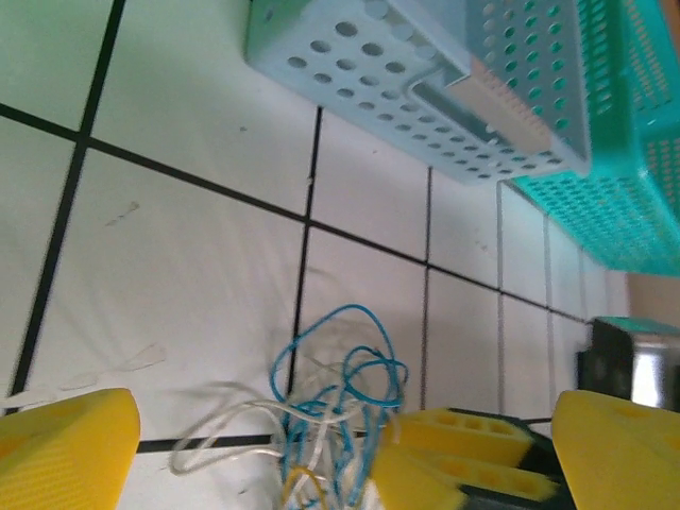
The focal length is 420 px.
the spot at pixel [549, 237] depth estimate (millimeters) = 423
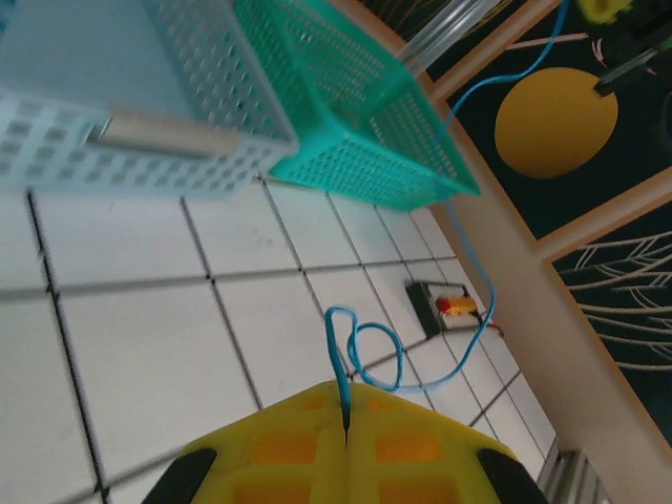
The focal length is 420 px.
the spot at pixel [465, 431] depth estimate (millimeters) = 70
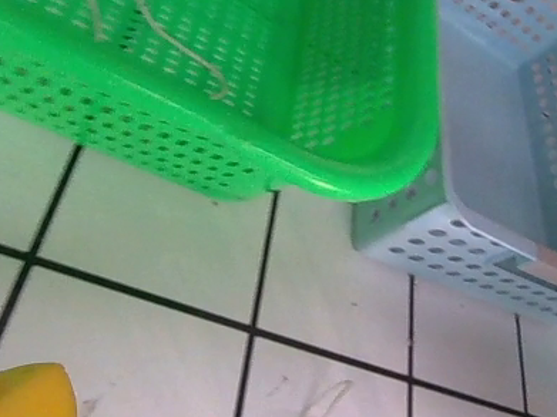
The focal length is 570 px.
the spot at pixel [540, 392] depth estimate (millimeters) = 360
